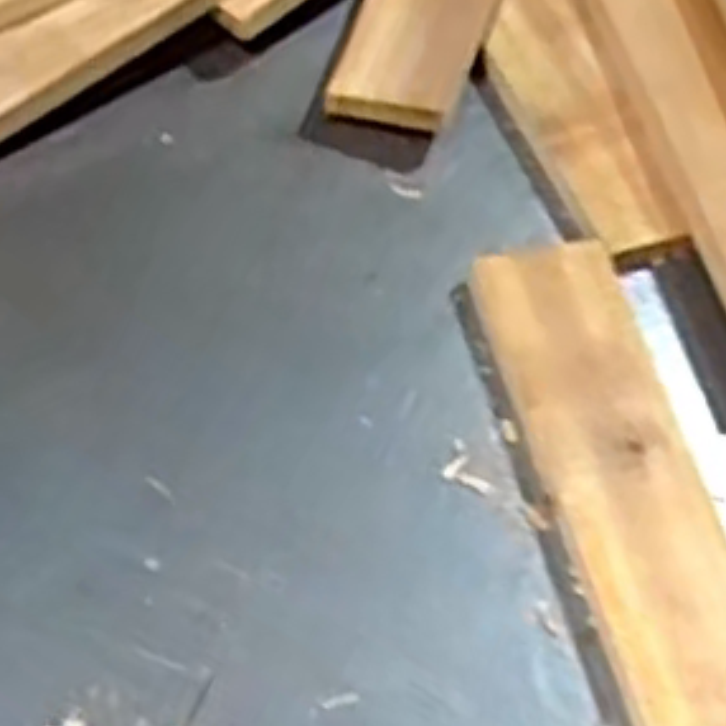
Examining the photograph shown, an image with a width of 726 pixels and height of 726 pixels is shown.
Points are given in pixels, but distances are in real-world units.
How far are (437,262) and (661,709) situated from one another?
0.22 m

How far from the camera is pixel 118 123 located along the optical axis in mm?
696

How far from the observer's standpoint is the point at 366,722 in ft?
1.79

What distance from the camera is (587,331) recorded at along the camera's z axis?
0.63 meters

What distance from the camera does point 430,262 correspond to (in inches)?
26.21

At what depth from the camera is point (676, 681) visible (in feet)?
1.80

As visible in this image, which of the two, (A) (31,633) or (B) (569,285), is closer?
(A) (31,633)

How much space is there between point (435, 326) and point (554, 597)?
136 millimetres

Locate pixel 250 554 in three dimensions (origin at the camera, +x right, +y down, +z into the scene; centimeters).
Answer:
(-4.4, 7.4, 58.3)

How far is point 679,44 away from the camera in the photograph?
707 mm

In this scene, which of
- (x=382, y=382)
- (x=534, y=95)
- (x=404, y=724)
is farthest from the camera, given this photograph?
(x=534, y=95)

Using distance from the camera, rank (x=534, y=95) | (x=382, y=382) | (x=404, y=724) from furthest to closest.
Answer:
(x=534, y=95) → (x=382, y=382) → (x=404, y=724)

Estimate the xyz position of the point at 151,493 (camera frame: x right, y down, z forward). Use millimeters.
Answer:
(-84, 52, 596)

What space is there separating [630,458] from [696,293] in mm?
93

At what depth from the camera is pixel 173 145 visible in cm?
68.9

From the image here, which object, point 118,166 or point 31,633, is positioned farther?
point 118,166

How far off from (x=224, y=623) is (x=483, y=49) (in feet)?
1.02

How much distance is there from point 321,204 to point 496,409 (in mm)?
131

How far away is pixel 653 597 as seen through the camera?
564mm

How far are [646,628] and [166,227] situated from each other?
0.27m

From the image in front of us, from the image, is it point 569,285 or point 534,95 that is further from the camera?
point 534,95

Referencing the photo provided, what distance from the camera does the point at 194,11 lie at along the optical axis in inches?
27.98

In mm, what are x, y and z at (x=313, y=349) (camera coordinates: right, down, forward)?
(-21, -6, 638)
